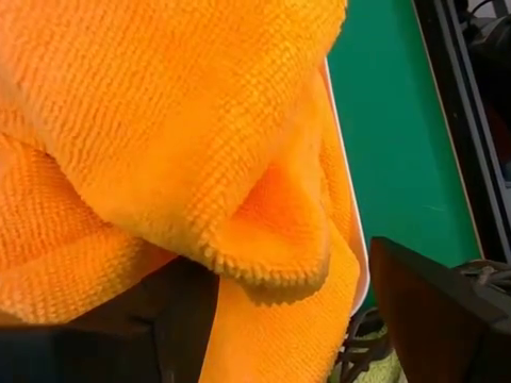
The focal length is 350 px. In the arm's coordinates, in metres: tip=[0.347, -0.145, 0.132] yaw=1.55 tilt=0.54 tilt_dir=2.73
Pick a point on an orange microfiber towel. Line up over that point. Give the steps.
Orange microfiber towel: at (136, 107)
Going straight down, the gripper lands at: (300, 249)
Offset right in the picture ~ -0.048 m
Offset up in the picture ~ 0.034 m
Picture right, in the arm's axes = (cos(yaw), sin(yaw)) = (cos(1.55), sin(1.55)) = (0.021, 1.000)
Picture up, in the arm's axes = (-sin(yaw), cos(yaw)) = (-1.000, 0.021)
Move = offset right * picture right + offset up * picture up = -0.048 * (0.021, 1.000) + 0.034 * (-1.000, 0.021) = (-0.035, -0.047) m
Goal = tip + move = (0.347, -0.145) + (-0.035, -0.047) = (0.312, -0.192) m
Distance to move = sqrt((-0.035)**2 + (-0.047)**2) = 0.059 m
Lined up already (within 0.02 m)? 0.059 >= 0.02, so no
